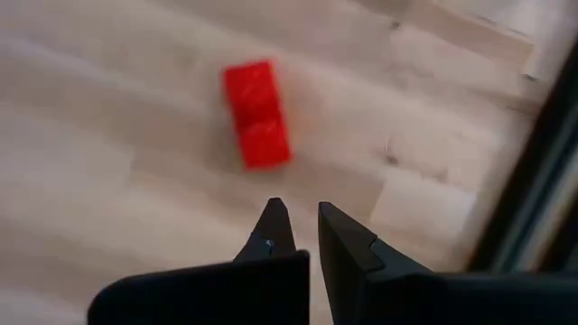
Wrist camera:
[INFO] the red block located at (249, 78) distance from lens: 16.1 centimetres
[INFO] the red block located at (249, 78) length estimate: 5.8 centimetres
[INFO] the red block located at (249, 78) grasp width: 2.7 centimetres
